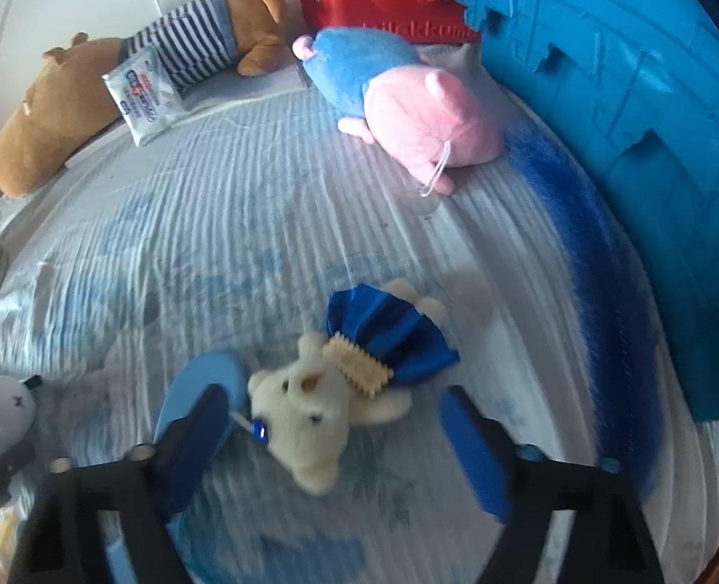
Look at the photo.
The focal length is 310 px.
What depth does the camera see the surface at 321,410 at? The camera is 11.8 centimetres from the surface at 321,410.
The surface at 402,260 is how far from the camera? I'd say 19.8 centimetres.
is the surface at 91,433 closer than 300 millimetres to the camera yep
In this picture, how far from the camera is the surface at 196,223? Maybe 21.5 centimetres.
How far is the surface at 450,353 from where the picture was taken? Estimated at 13.6 centimetres.
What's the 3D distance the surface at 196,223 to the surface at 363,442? Around 19.5 centimetres.
